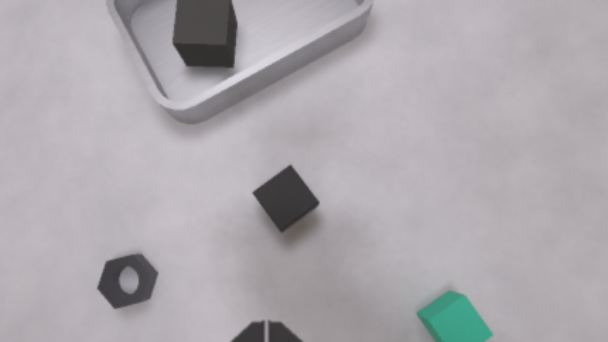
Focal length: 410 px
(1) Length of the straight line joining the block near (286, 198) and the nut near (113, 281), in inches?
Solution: 6.3 inches.
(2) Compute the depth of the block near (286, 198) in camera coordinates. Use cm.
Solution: 31.6 centimeters.
